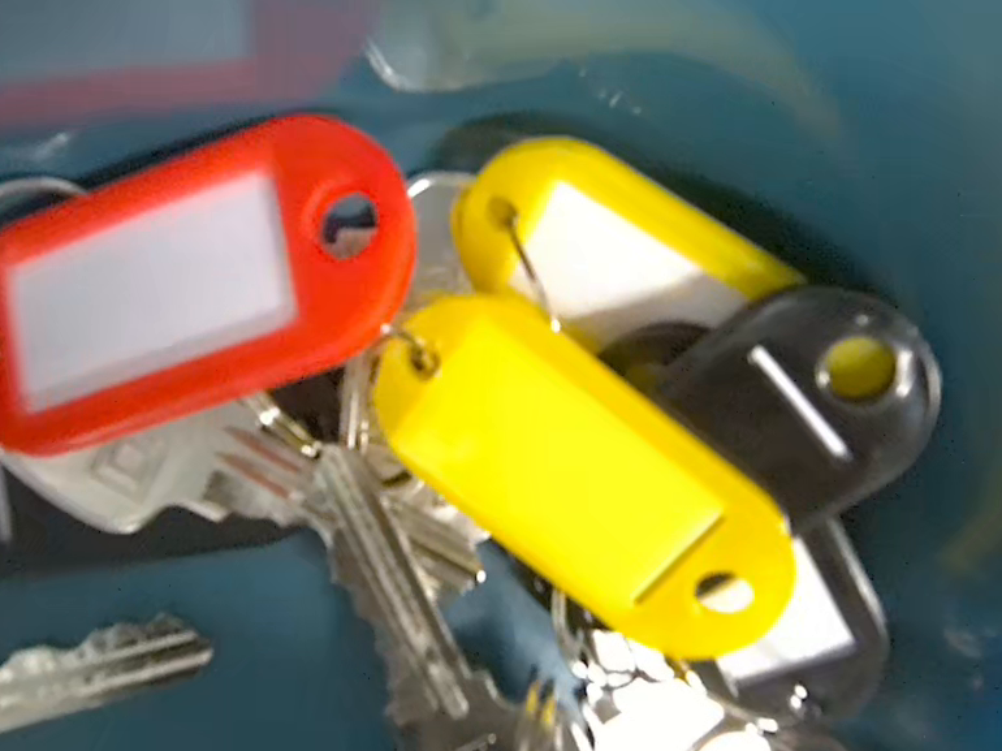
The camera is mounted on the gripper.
Prompt: need width of the yellow-tagged key located at (510, 415)
Report lengths in m.
Response: 0.02 meters

Prompt: camera to the red tag located at (181, 292) distance pls
Report lengths in m.
Response: 0.08 meters

Prompt: From this vantage point, how far off is the yellow-tagged key located at (510, 415) (m)?
Response: 0.08 meters

Prompt: Need to know how long the yellow-tagged key located at (510, 415) is before moving on. Report lengths in m.
Response: 0.04 meters

